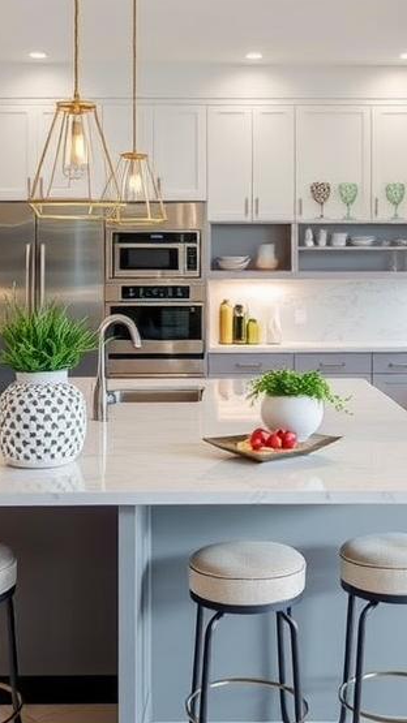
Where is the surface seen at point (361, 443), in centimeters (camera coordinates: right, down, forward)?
(51, 26, 325)

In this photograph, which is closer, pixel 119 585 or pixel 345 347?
pixel 119 585

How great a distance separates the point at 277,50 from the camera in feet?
20.7

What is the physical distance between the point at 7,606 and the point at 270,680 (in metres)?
0.83

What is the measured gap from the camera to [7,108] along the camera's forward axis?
6.73 m

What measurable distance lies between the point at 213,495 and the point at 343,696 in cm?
88

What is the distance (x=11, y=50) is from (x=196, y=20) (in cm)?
144

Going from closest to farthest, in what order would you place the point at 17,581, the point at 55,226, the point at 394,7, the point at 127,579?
the point at 127,579
the point at 17,581
the point at 394,7
the point at 55,226

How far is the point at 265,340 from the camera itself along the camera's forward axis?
7.21 metres

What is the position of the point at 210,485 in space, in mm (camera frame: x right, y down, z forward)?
(20, 321, 2665)

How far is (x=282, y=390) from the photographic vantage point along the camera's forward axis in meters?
3.12

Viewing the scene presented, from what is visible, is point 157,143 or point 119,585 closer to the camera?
point 119,585

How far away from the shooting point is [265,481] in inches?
107

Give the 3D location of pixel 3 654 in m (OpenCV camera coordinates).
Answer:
(-0.65, 0.95, 3.43)

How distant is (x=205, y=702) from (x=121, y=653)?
25 cm

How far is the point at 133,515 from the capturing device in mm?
2731

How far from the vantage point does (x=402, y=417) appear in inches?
148

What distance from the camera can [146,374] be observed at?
6.80 meters

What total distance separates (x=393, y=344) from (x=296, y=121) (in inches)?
66.2

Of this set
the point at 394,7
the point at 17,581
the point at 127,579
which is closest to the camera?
the point at 127,579

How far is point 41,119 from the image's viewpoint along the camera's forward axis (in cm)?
675

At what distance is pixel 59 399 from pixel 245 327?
426 centimetres

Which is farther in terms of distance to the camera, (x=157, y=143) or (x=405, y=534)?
(x=157, y=143)
